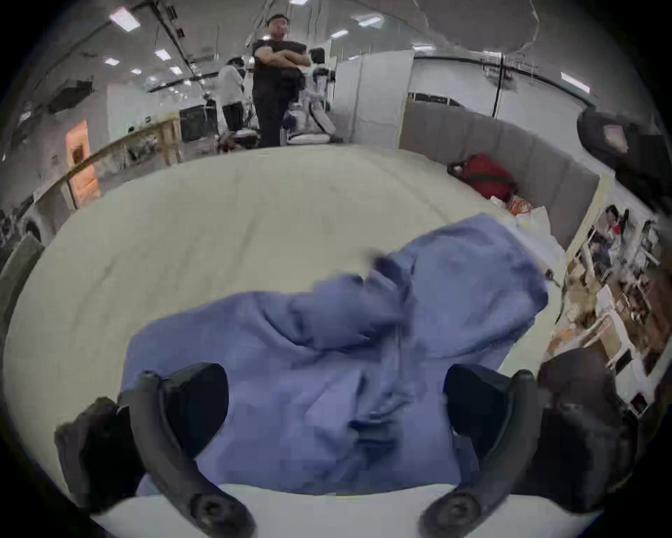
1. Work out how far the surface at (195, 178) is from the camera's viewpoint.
I'd say 17.9 inches.
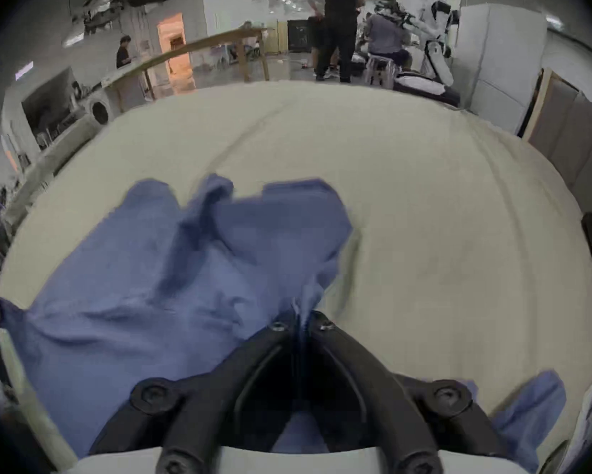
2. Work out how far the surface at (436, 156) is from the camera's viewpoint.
I'd say 10.4 inches.
